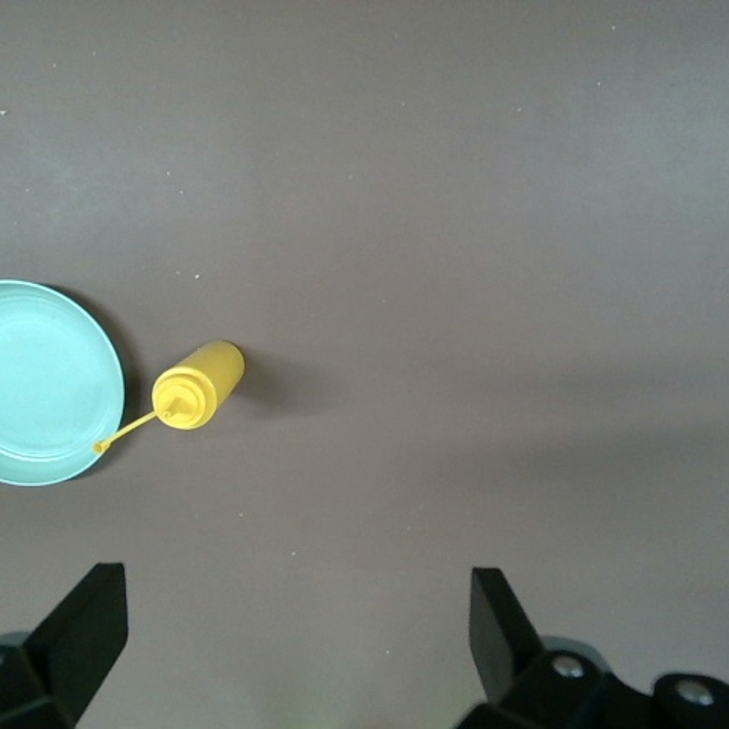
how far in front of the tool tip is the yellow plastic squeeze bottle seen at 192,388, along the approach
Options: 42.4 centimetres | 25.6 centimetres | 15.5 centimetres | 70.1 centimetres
25.6 centimetres
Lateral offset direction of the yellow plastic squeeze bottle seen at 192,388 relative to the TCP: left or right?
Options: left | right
left
